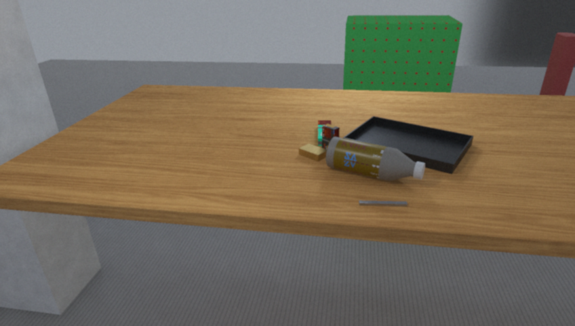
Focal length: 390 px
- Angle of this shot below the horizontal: 27 degrees
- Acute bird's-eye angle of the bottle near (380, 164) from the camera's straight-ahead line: 60 degrees
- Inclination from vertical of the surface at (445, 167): 0 degrees
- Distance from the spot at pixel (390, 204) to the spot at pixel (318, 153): 20.7 cm
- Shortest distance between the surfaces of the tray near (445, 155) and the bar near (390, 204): 14.5 cm
